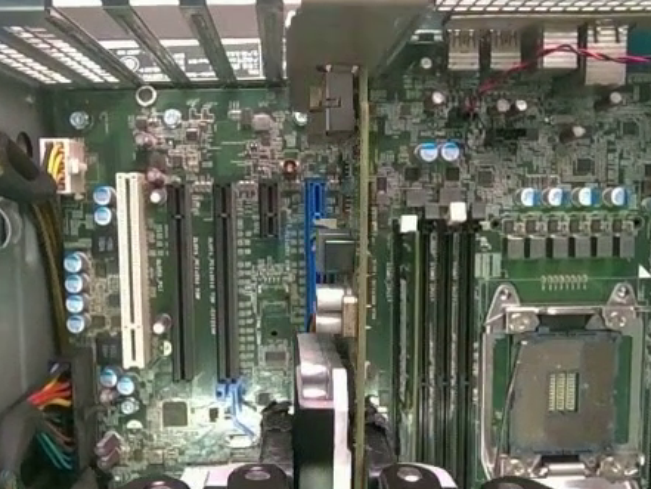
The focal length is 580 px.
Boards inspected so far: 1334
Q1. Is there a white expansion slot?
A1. Yes, on the left side.

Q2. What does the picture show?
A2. It shows the inside of a computer case from above, with a green motherboard, expansion slots, memory slots, a processor socket and an upright card, and part of a gripper at the bottom.

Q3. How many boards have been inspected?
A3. 1334 boards

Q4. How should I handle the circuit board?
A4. Ground yourself first and hold it by its edges, without touching the contacts.

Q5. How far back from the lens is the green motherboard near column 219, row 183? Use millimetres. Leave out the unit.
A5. 259

